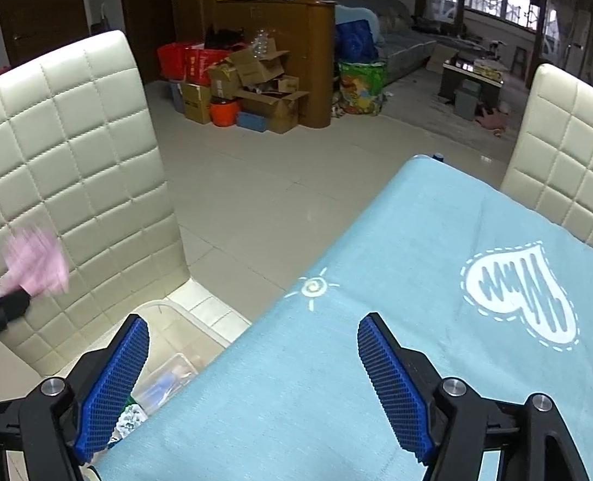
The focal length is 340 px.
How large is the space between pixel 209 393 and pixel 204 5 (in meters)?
2.536

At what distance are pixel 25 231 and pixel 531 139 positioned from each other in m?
0.777

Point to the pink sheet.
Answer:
(35,258)

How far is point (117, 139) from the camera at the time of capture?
0.410 m

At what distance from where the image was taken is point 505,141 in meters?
2.376

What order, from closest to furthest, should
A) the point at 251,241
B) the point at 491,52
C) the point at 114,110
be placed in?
1. the point at 114,110
2. the point at 251,241
3. the point at 491,52

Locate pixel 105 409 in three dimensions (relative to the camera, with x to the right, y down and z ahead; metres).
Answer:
(-0.049, 0.046, 0.070)

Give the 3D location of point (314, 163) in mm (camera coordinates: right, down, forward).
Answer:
(108, -440, 1888)

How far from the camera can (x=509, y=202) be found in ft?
1.368

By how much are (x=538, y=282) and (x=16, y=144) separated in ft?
2.148

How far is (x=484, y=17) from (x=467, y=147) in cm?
374.3

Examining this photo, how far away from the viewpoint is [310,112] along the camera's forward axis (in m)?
2.146

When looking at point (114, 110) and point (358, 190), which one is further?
point (358, 190)

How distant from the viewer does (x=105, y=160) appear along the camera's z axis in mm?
412

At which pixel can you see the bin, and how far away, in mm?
(171, 318), 458 mm

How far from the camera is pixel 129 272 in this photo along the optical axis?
1.773 feet

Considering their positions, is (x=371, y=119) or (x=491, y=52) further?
(x=491, y=52)

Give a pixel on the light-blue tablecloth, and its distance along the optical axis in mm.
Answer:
[307,432], 208 mm

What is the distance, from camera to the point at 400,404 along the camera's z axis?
0.275 feet

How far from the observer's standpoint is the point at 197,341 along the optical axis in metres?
0.445
